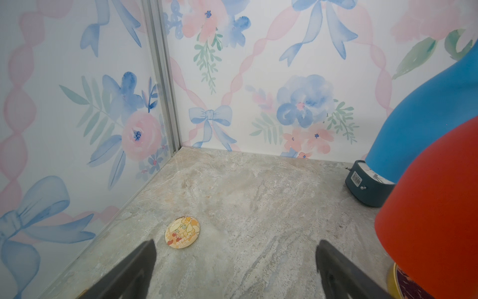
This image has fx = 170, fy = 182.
I need to move sideways to line up with the round cartoon badge, and the move is 8.7 cm to the left.
From the end effector fingertips to the dark blue-grey box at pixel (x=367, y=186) it is 35.6 cm.
The approach-axis offset between the TCP and the round cartoon badge is 13.7 cm.
